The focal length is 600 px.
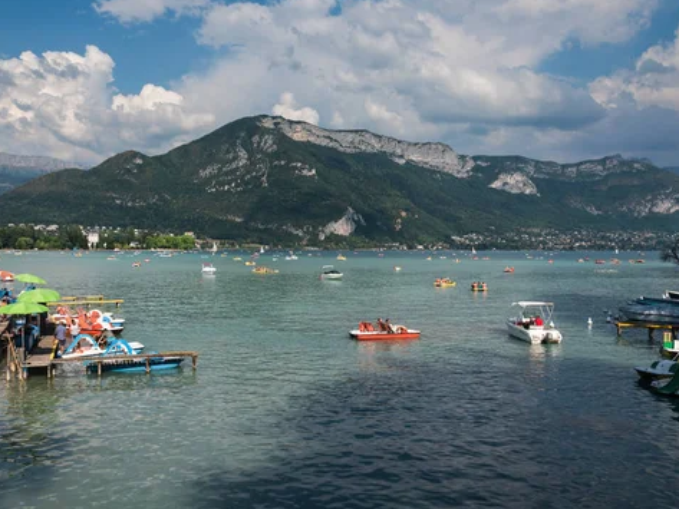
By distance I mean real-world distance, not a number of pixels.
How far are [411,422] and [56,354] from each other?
2398 cm

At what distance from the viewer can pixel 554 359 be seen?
4557cm

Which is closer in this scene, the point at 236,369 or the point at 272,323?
the point at 236,369

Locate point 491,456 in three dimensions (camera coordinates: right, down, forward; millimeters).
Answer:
(5874, 7851, 23514)

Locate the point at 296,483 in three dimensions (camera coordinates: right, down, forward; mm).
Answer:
(-1481, 7860, 20448)

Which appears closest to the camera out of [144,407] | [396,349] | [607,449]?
[607,449]

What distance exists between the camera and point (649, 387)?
35.9 metres

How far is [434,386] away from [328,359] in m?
10.5

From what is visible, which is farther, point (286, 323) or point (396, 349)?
point (286, 323)

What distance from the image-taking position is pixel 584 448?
24758 millimetres

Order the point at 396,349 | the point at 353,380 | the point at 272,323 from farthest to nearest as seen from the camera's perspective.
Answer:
the point at 272,323
the point at 396,349
the point at 353,380

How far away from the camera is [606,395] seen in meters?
34.1

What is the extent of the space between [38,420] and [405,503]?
59.1 feet

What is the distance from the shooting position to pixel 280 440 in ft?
81.6

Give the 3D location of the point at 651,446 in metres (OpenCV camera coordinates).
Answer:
(12.79, 7.93, 25.28)

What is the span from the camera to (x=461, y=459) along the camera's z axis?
75.8 feet

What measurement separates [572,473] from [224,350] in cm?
3057

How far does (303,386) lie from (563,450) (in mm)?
15194

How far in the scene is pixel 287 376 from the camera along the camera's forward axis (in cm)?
3748

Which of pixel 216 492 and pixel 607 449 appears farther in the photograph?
pixel 607 449

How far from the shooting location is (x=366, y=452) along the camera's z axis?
2361 centimetres

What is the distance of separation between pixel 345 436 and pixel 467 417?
6.77 m

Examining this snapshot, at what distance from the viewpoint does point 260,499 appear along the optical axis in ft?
62.6
